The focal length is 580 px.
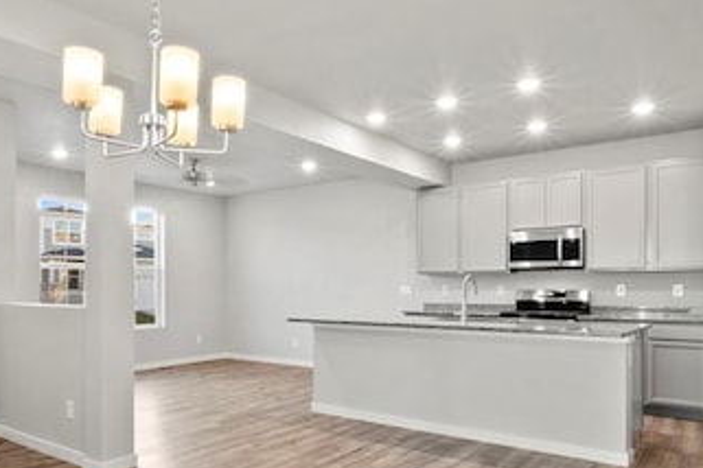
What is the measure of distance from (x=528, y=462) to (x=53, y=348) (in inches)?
138

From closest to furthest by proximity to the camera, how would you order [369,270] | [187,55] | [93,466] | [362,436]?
[187,55] < [93,466] < [362,436] < [369,270]

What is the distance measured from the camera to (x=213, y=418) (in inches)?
200

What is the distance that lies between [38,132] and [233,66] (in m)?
2.73

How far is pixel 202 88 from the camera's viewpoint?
4.09m

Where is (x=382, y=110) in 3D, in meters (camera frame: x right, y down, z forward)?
(0.23, -1.05, 5.41)

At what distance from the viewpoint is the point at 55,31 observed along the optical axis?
3.18m

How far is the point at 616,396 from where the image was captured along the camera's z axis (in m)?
4.08

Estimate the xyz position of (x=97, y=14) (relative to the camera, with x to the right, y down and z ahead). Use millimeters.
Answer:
(-1459, -1224, 3351)

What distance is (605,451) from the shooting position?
4.05m

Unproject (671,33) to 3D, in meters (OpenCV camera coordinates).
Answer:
(1.96, -1.20, 4.12)

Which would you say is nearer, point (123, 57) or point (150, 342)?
point (123, 57)

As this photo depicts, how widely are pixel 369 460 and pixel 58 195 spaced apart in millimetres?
5550

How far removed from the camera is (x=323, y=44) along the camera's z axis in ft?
13.1

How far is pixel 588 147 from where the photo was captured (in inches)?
273

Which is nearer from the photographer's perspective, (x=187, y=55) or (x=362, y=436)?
(x=187, y=55)

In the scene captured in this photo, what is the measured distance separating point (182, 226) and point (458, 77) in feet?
18.5

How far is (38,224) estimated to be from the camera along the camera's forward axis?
7.02m

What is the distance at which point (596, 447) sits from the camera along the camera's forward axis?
13.4 ft

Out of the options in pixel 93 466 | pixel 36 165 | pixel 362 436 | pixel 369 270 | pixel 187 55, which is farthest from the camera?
pixel 369 270

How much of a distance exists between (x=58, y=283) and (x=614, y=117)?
6.60 metres

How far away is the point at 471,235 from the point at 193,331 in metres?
4.60

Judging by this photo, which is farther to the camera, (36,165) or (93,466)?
(36,165)
